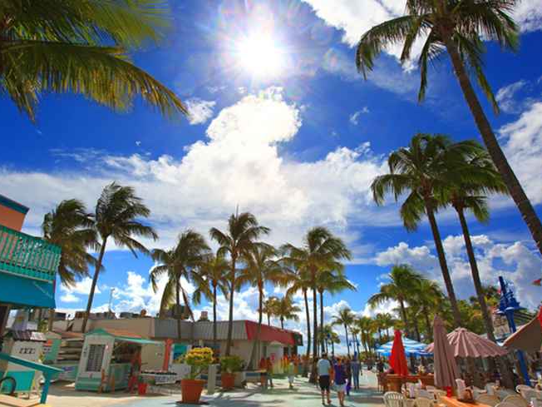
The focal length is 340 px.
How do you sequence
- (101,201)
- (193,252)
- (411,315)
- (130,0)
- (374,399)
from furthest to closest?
(411,315) > (193,252) > (101,201) > (374,399) > (130,0)

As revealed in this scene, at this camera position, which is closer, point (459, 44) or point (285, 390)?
point (459, 44)

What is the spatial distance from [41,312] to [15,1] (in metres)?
27.7

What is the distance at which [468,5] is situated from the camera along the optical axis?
9.36m

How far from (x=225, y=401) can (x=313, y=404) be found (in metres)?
3.39

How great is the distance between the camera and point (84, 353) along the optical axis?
15.4m

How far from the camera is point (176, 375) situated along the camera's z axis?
62.1ft

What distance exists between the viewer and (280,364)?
110 ft

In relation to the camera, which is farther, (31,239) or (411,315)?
(411,315)

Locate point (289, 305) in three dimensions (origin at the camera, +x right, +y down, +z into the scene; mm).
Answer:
(3013, 16473, 54821)

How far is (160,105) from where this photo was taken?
5.91 metres

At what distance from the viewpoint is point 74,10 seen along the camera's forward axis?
16.8ft

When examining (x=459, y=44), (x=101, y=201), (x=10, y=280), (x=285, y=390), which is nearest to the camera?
(x=10, y=280)

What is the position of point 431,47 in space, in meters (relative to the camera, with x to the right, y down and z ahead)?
(4.93, -4.79, 10.47)

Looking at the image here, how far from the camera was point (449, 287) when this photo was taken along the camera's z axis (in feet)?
49.7

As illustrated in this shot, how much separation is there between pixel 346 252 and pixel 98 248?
64.3ft

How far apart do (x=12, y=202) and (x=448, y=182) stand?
16.4 m

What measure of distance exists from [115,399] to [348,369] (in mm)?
13569

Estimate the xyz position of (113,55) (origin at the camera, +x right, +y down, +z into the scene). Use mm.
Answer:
(-2519, -2365, 5438)

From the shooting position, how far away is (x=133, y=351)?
62.5 ft

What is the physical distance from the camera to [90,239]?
24.0 meters

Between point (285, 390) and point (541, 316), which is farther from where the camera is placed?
point (285, 390)

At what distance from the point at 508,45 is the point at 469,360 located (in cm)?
1217
